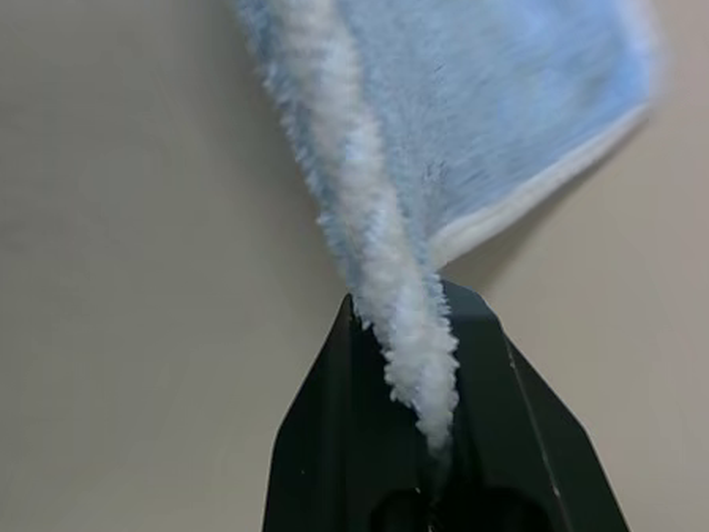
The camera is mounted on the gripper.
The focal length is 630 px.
| range to the spot at pixel x=427, y=494 | 64 mm |
| white edging pixel | x=378, y=284 |
| camera range to the spot at pixel x=360, y=368 | 66 mm |
